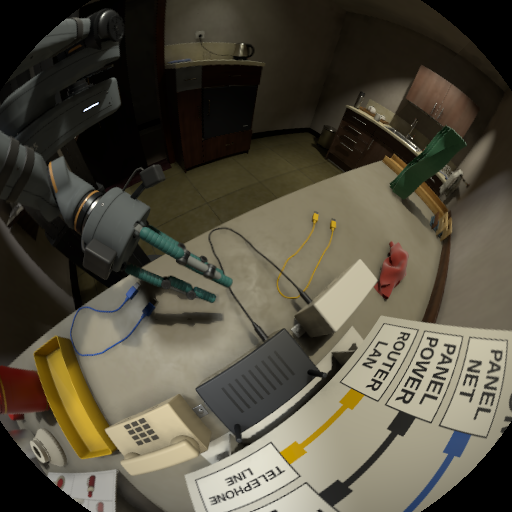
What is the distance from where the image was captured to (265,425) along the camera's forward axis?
0.776 feet

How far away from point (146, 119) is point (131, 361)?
3.668 m

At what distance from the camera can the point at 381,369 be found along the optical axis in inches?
6.92

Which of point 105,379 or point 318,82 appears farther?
point 318,82

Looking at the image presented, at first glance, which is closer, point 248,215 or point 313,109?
point 248,215

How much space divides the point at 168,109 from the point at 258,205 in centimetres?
138.0

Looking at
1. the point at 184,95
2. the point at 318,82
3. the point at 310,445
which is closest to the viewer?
the point at 310,445

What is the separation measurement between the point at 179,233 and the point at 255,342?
4.173 ft

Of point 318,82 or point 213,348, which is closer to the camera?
point 213,348

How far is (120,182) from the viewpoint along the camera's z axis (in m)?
1.595

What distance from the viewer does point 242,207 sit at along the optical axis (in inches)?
62.66

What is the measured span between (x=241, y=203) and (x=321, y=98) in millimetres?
2529

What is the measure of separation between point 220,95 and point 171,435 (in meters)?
2.015

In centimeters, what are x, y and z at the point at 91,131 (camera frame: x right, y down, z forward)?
(-155.6, -117.8, 93.3)

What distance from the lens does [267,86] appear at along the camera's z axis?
63.49 inches

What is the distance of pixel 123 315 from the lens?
0.981 ft

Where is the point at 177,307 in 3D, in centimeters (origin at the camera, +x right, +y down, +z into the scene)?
(-15.5, 10.2, 33.0)

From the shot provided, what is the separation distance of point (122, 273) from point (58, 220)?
435 mm

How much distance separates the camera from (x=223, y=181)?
173.6 cm

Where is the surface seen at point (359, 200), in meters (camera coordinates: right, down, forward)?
(0.379, -0.203, 0.577)

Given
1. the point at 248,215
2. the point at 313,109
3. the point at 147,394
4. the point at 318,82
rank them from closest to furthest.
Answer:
the point at 147,394, the point at 248,215, the point at 318,82, the point at 313,109

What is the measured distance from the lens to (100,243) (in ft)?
0.487

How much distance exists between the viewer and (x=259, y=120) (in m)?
2.057
